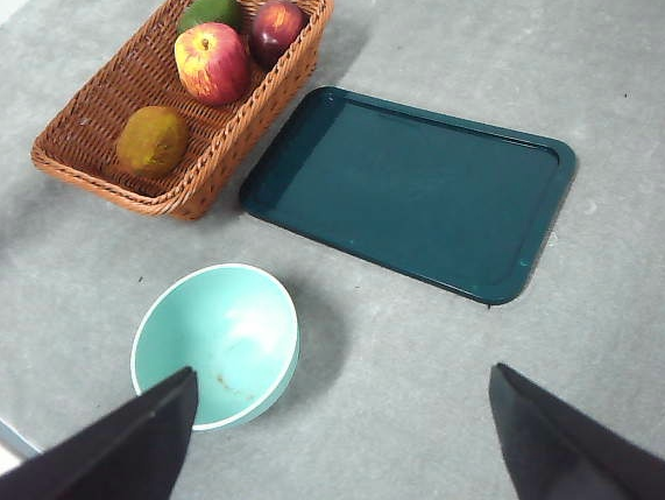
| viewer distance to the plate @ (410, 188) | 46 centimeters |
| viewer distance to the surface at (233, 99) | 53 centimeters |
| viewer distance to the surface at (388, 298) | 41 centimeters |
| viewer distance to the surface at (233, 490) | 36 centimeters |
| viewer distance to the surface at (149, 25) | 57 centimeters |
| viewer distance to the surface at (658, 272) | 38 centimeters |
